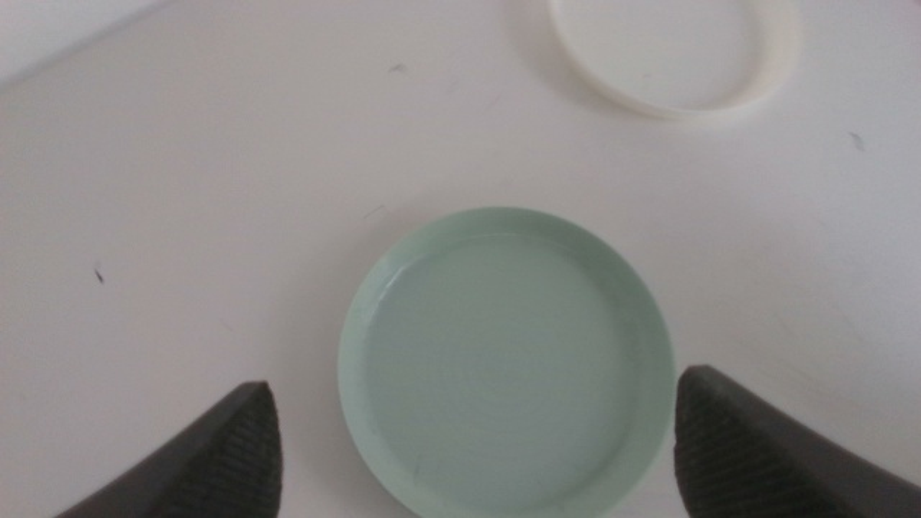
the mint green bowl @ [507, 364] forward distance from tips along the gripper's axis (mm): 231
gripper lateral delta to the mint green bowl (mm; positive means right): 23
